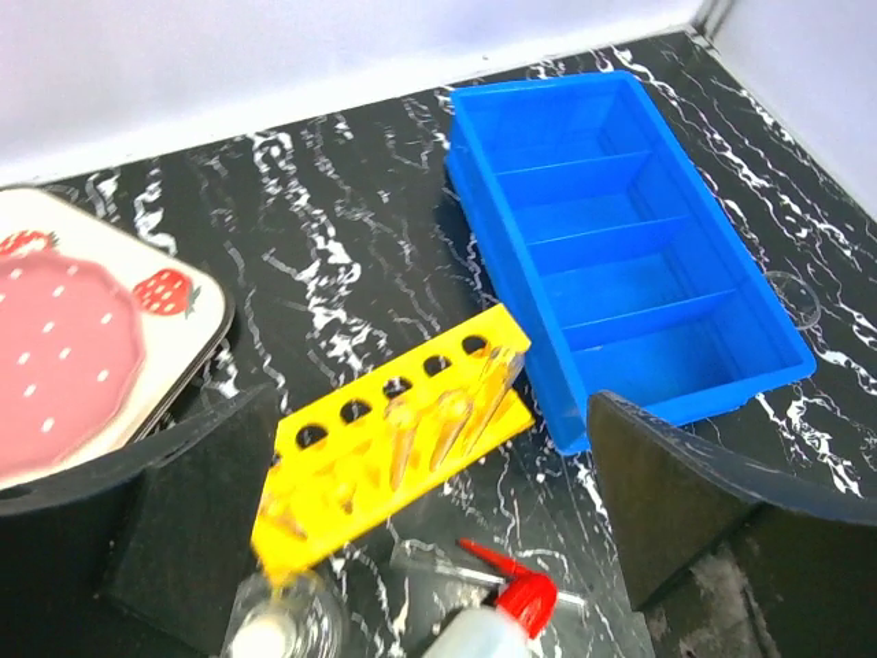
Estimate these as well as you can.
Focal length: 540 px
does moving the red cap at (528, 599) to the blue bin at (637, 294) mean bringing it closer to the camera or farther from the camera?
farther
Which way do you shift the gripper sideways to narrow the gap between it and the bottle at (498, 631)?
right
What lateral direction in this image must the blue bin at (637, 294) travel to become aligned with the gripper?
left
With the yellow tube rack at (330, 492) as the reference, is the test tube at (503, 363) down or up on screen?
up
Which way, right or left, must a person slide the test tube in this image to put it in line with the gripper?
left
Would moving right or moving left take the gripper away from the yellow tube rack at (330, 492)?
right
Which way — left or right — should the gripper slide to avoid the red cap at (528, 599)?
left
Would you say the bottle is farther from the viewer than the blue bin at (637, 294), or closer to the viewer?
closer
